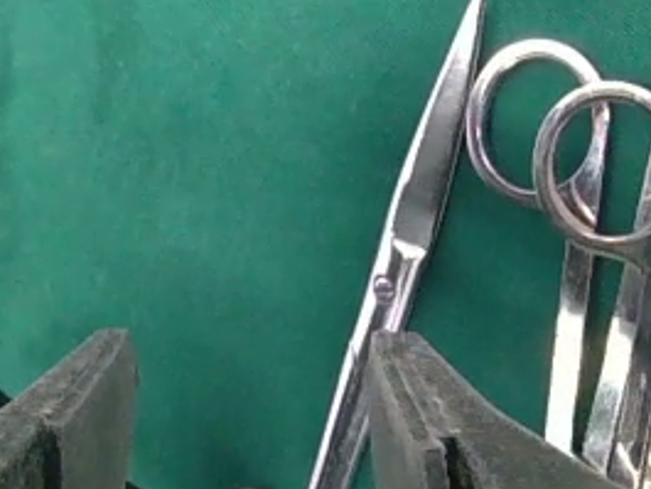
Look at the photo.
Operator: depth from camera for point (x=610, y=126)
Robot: 15.9cm
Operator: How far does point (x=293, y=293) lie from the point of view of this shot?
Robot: 21.6cm
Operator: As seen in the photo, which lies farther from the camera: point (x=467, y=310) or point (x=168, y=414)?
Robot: Point (x=168, y=414)
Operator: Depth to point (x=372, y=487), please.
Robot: 21.1cm
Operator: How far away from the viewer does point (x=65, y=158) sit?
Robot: 26.5cm
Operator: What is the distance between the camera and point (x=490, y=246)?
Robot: 17.9cm
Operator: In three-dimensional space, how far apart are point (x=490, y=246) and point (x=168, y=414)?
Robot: 11.4cm
